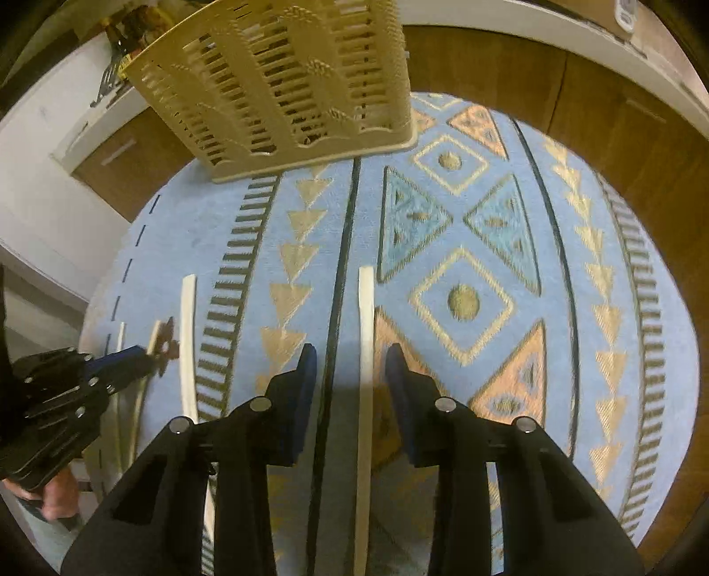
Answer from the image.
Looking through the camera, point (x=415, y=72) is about 26.1cm away.
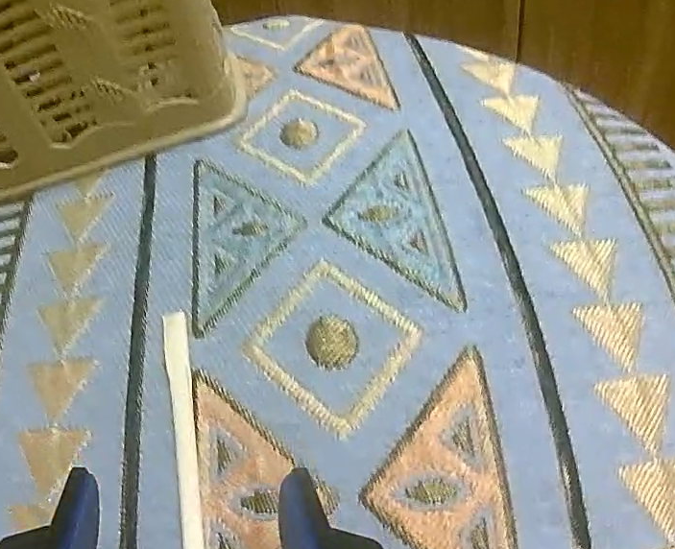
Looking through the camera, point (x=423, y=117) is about 24.8cm away.
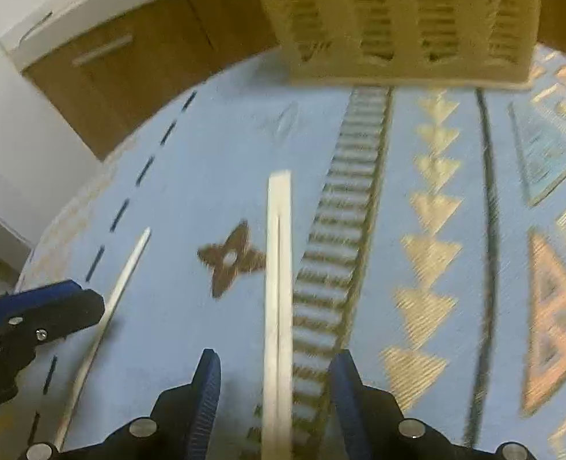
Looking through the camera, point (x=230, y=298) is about 17.1cm away.
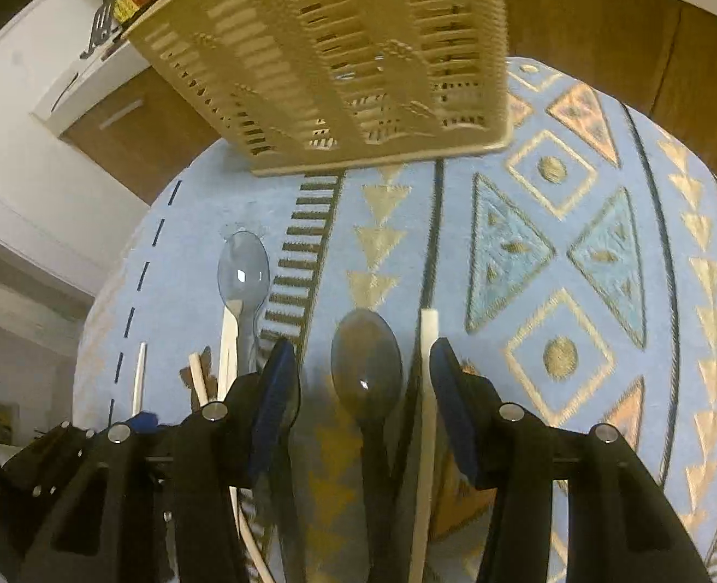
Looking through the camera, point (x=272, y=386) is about 9.3cm away.
